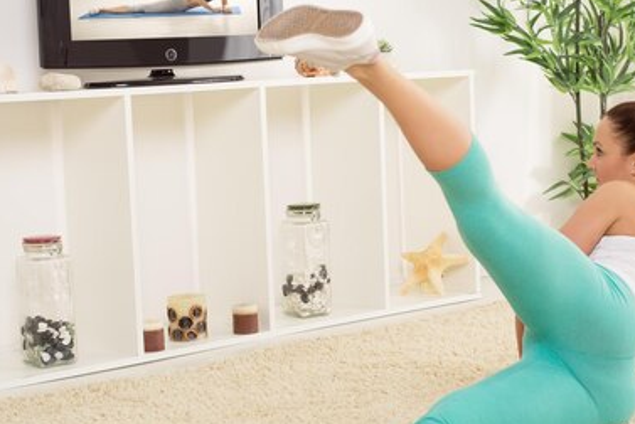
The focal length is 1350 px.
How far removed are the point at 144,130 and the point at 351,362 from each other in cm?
101

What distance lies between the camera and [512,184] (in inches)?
189

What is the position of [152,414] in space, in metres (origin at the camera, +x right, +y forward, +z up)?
(-0.34, 2.77, -0.42)

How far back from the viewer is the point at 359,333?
11.6 feet

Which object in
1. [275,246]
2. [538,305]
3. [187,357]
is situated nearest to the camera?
[538,305]

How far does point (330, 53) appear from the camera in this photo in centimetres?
196

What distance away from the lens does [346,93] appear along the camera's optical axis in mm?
4007

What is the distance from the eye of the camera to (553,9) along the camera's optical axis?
440 cm

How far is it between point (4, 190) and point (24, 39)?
1.32 feet

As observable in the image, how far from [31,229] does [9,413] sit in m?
0.84

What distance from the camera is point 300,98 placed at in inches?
162

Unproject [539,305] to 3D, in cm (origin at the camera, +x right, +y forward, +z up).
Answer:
(37, 224, -15)

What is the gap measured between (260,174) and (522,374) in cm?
146

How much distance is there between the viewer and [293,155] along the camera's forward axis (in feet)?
13.6

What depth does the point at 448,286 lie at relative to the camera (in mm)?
4198

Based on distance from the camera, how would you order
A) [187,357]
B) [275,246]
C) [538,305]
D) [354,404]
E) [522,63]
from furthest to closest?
1. [522,63]
2. [275,246]
3. [187,357]
4. [354,404]
5. [538,305]

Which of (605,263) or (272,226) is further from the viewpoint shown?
(272,226)

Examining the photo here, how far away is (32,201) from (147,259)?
1.30 feet

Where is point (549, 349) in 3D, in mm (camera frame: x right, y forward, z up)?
(400, 2336, -236)

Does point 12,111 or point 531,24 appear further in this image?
point 531,24

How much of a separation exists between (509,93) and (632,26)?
0.59 m

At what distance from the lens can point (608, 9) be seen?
428 cm

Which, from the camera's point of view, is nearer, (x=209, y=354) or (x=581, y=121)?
(x=209, y=354)
